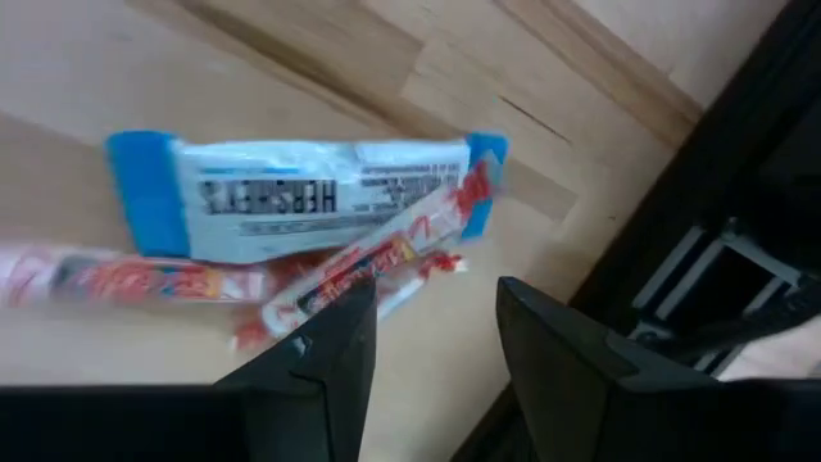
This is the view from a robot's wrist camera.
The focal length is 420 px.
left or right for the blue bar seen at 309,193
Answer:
Left.
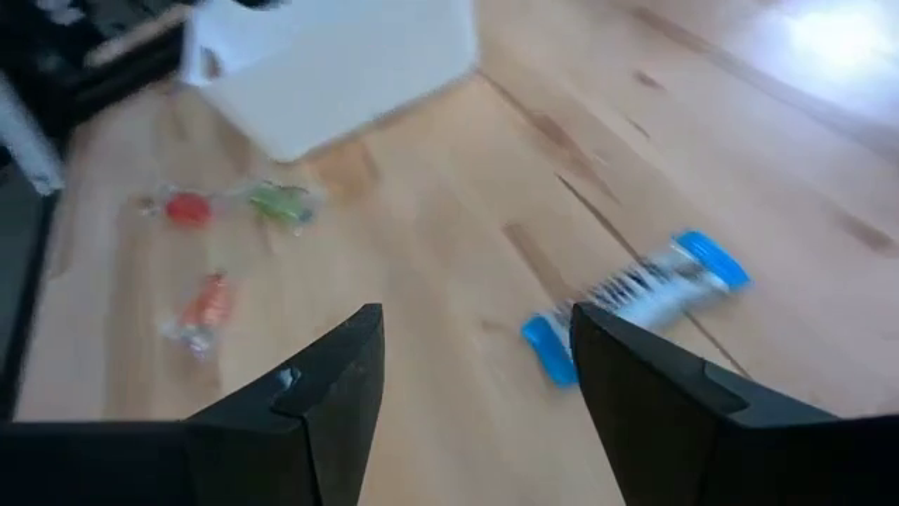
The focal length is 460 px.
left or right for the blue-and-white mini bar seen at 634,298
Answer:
Right.
